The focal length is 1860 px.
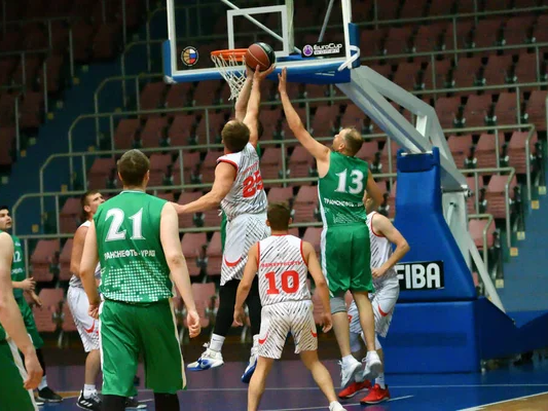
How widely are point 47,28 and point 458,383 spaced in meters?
18.1

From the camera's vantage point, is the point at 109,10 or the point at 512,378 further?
the point at 109,10

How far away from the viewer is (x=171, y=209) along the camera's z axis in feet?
34.9

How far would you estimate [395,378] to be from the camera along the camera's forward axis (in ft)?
60.6

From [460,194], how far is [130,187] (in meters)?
9.41

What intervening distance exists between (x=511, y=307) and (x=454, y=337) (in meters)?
5.36

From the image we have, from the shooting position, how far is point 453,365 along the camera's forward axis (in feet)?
61.3

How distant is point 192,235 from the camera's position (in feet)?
85.5

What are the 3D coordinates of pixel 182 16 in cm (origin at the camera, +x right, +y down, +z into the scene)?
(-160, -331, 3255)

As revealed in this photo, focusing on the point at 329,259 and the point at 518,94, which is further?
the point at 518,94

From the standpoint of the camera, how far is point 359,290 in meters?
15.5

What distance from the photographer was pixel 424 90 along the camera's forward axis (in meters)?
26.6

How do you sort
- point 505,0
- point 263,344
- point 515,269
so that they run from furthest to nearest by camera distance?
1. point 505,0
2. point 515,269
3. point 263,344

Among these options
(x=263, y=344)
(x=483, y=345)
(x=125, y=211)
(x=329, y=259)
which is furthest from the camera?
(x=483, y=345)

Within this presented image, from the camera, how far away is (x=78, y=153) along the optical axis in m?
27.9

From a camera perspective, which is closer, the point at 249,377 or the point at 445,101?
the point at 249,377

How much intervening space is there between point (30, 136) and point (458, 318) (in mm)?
14160

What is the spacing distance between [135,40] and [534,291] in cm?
1163

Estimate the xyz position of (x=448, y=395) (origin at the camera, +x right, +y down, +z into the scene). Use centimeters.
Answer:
(149, 162, 1588)

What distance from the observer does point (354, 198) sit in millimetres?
15545

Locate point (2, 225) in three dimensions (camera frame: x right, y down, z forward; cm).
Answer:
(-254, 19, 1737)

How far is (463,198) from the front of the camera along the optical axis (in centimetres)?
1985

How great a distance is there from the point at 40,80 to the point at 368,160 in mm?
8247
